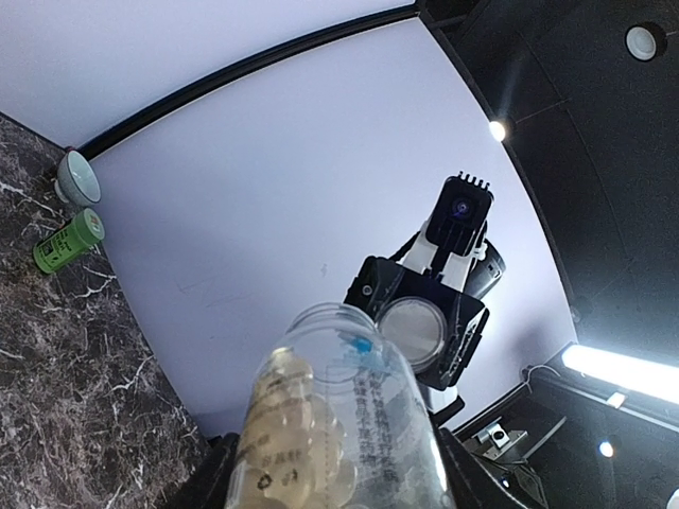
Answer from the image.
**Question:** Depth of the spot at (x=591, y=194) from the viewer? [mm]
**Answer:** 2445

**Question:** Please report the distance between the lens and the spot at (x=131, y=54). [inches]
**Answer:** 20.6

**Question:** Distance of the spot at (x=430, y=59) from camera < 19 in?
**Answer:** No

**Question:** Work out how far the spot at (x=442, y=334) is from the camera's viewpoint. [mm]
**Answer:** 185

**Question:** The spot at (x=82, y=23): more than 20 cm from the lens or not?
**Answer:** Yes

